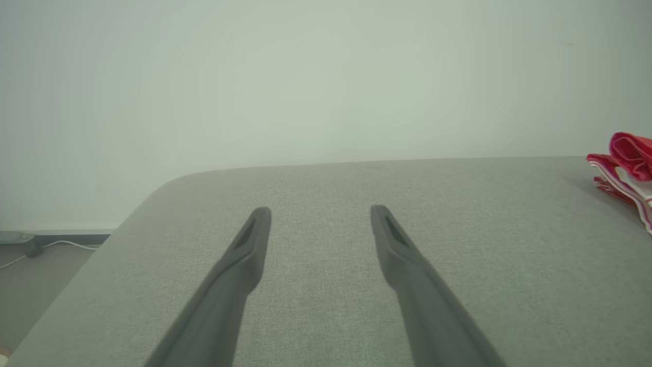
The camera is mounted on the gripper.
**Is the spot at x=199, y=97 nearer than 50cm to the camera or not? Return a boolean.**
False

**What's the depth of the spot at x=465, y=35 in this frame?**
Close to 56.6cm.

**What's the distance from my viewpoint to the spot at x=207, y=22?**
52.7cm or so.

